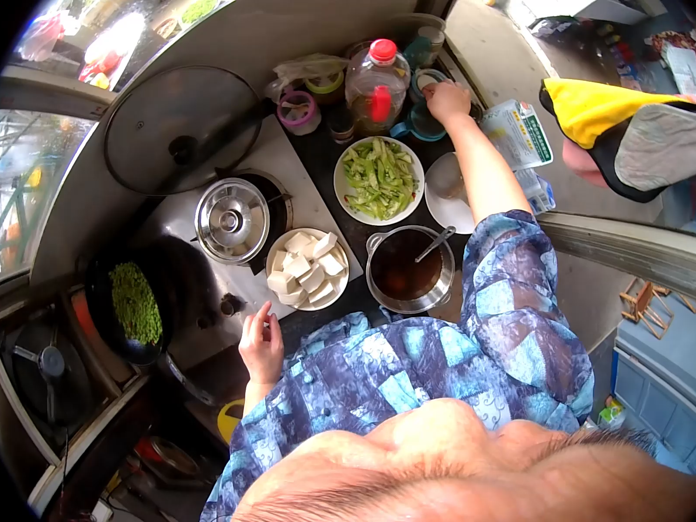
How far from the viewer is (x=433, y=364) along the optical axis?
0.758ft

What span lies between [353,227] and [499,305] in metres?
0.419

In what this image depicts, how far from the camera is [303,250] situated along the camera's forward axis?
0.558 meters

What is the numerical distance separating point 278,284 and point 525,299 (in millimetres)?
457

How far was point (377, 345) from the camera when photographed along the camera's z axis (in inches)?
10.92

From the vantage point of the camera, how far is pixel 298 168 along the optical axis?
56.6cm

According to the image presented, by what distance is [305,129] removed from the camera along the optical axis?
0.534m

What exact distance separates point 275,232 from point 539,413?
0.545 metres

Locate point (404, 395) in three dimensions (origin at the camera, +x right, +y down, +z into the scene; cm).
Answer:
(5.1, 12.4, 22.2)

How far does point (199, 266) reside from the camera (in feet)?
2.123

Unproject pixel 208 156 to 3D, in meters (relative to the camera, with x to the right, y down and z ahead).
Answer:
(-0.325, -0.240, 0.527)

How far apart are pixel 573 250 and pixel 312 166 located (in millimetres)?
587

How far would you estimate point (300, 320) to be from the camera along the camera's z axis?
0.654 meters

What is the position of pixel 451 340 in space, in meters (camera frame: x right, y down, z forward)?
(0.097, 0.075, 0.233)

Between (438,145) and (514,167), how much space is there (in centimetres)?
18.0

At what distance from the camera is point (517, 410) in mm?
148

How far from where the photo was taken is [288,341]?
0.661 meters

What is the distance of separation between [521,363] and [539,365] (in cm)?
2.2
